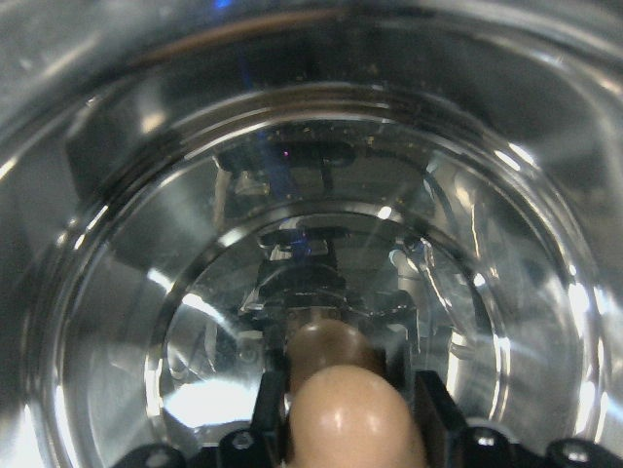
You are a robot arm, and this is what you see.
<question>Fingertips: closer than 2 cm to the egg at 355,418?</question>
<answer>no</answer>
